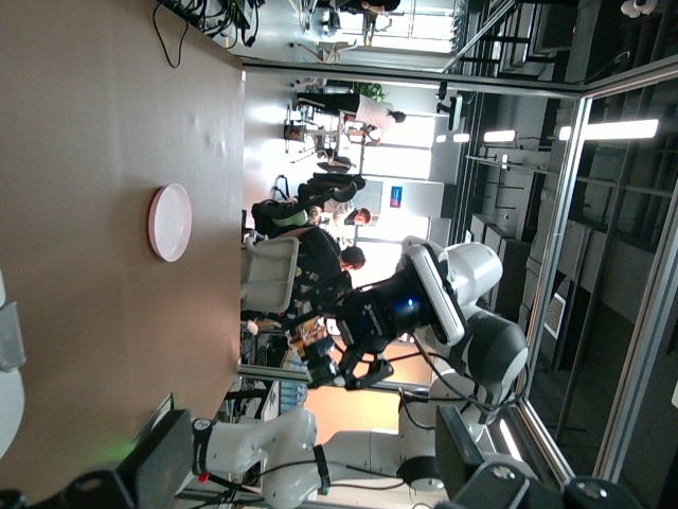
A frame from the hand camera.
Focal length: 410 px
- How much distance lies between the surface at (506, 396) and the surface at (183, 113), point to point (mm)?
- 954 mm.
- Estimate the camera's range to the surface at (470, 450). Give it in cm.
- 11.6 cm.
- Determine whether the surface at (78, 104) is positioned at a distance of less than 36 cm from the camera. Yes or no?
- No.
